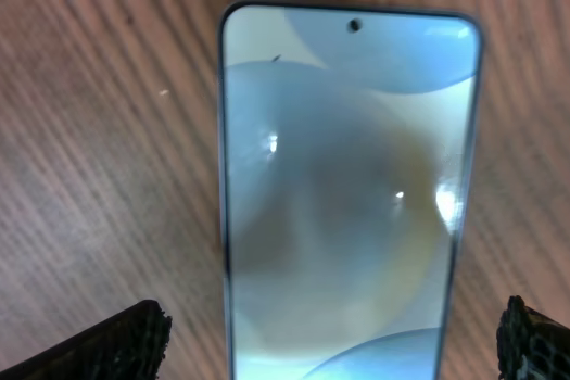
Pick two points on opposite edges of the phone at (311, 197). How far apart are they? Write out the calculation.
Actual size ≈ 7.6 cm
Edges: (221, 195), (465, 202)
Size in pixels = √((465 - 221)² + (202 - 195)²) = 244 px
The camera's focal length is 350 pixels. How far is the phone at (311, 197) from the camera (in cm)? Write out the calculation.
Distance = focal length × actual size / size in pixels = 350 × 7.6 / 244 = 10.9 cm
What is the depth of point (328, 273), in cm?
11.5
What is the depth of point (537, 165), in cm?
12.1
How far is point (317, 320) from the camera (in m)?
0.119
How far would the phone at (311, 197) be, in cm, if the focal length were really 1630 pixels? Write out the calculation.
Distance = focal length × actual size / size in pixels = 1630 × 7.6 / 244 = 50.8 cm
